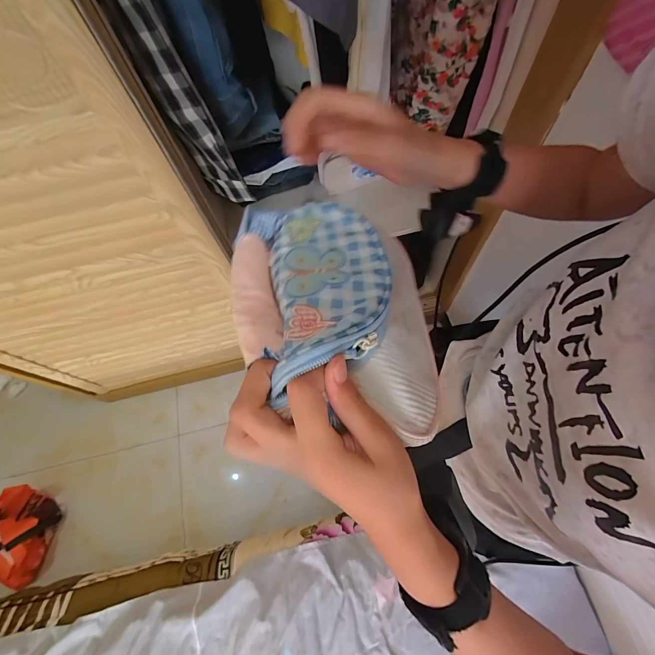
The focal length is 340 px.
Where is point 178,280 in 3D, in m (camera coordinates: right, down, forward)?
(-0.336, -0.107, 0.785)

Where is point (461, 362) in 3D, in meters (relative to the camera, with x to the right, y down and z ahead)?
(0.167, 0.043, 0.422)

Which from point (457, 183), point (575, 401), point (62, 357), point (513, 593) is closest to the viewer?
point (575, 401)

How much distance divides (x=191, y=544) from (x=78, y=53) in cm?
135.2

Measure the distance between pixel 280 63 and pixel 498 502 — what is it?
107.5 cm

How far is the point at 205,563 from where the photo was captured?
75.5cm

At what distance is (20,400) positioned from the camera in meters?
1.310

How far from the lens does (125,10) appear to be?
435mm

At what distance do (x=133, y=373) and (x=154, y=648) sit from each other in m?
0.746

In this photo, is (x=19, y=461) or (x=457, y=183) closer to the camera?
(x=457, y=183)

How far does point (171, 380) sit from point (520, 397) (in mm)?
1248

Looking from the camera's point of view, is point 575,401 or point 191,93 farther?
point 191,93

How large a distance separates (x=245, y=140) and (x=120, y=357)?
0.715 metres

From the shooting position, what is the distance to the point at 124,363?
108.1cm

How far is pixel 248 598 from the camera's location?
0.688m

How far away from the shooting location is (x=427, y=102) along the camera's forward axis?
72.8 centimetres

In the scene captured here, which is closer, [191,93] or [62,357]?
[191,93]

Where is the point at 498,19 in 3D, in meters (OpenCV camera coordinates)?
(0.293, -0.525, 0.581)

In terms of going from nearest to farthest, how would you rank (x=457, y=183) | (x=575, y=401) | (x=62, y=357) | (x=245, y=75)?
(x=575, y=401) → (x=457, y=183) → (x=245, y=75) → (x=62, y=357)

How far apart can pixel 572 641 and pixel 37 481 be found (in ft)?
5.043

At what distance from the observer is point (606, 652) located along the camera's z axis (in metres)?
0.537

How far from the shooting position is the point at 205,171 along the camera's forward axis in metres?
0.666

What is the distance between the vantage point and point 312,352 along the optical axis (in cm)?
17.1
